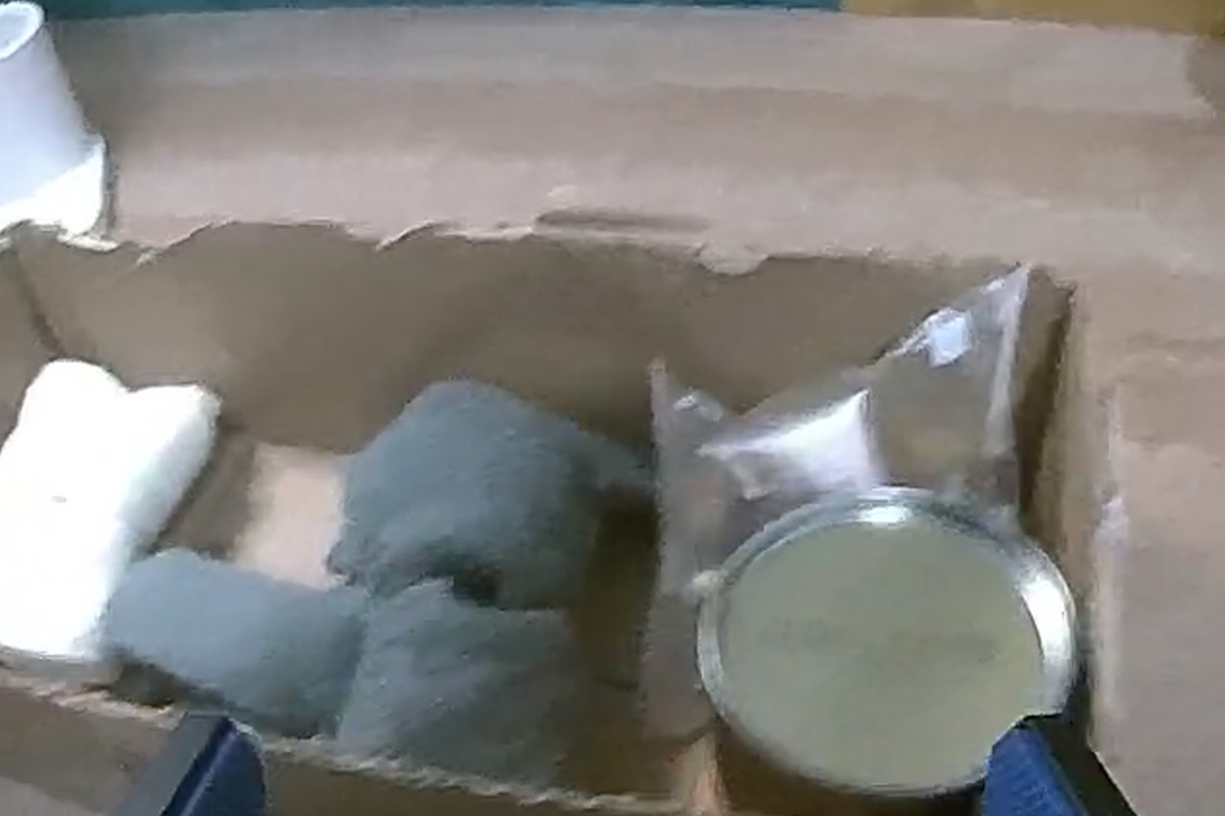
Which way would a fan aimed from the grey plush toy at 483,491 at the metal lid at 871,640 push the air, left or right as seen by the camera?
right
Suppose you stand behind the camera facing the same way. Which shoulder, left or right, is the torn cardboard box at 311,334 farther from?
right
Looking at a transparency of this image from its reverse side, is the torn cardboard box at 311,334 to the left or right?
right
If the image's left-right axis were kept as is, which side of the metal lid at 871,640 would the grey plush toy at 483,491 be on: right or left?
left
